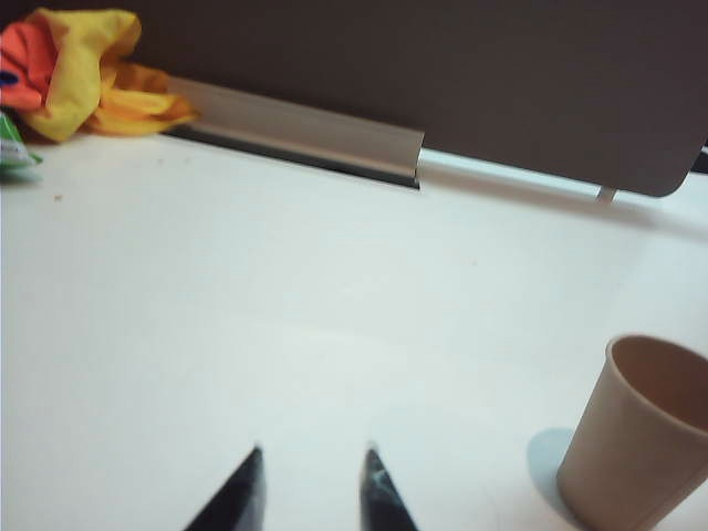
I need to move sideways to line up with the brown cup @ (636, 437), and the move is 13.6 centimeters right.
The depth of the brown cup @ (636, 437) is 23.6 centimeters.
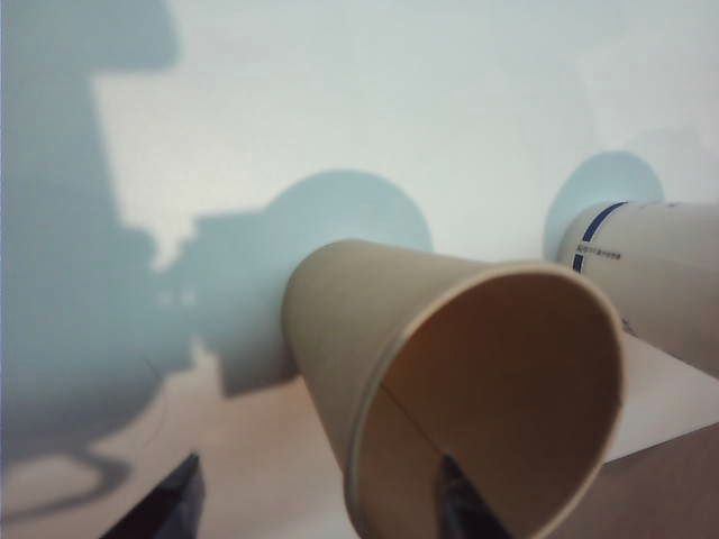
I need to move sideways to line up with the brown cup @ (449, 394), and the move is 3.6 centimeters right.
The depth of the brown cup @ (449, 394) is 17.3 centimeters.
